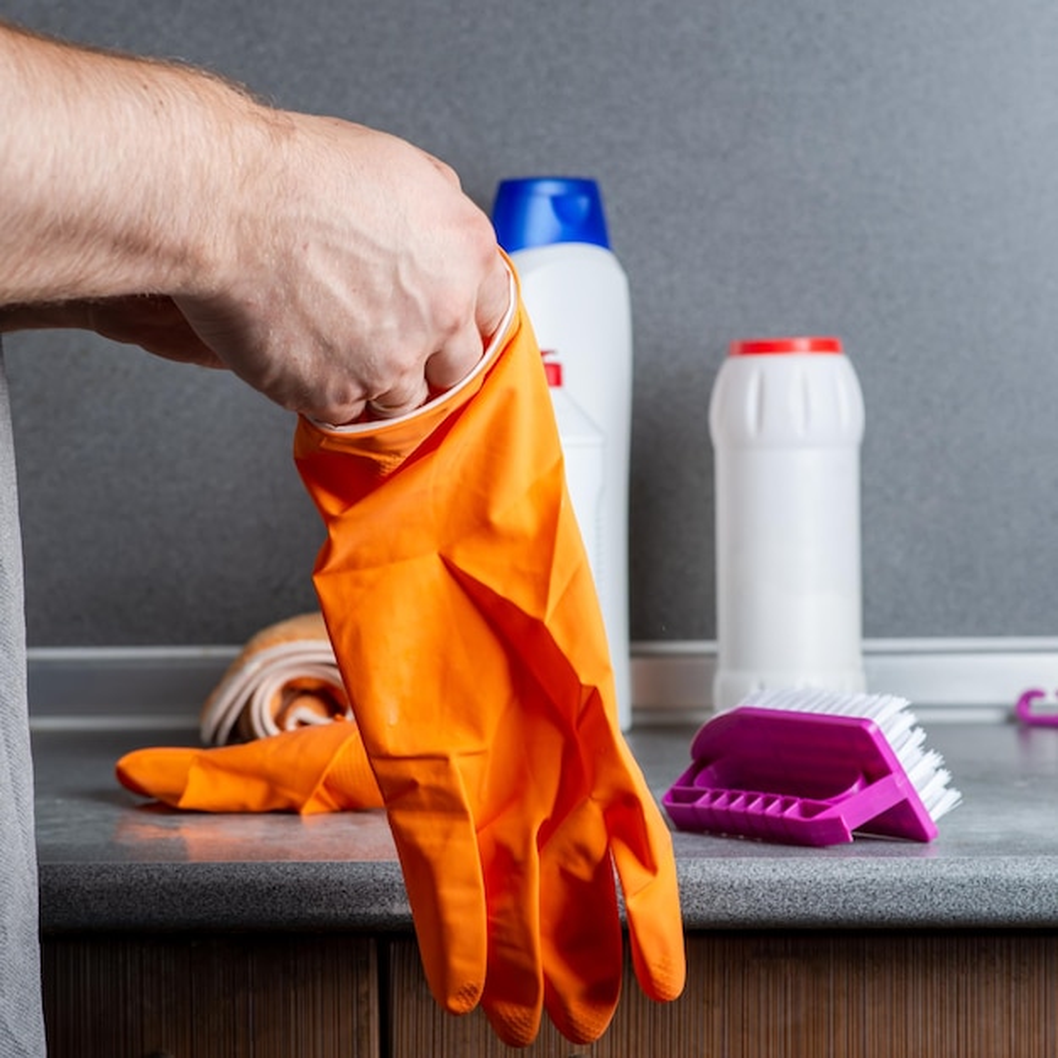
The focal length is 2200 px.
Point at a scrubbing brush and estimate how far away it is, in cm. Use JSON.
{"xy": [812, 771], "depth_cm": 97.6}
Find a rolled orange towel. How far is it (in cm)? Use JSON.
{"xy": [278, 685], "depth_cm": 114.2}
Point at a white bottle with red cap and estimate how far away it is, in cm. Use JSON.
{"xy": [788, 518], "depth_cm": 119.5}
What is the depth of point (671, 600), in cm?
131.6
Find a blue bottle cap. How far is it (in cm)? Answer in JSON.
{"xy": [548, 212], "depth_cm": 120.1}
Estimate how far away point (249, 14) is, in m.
1.311
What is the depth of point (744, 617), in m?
1.204
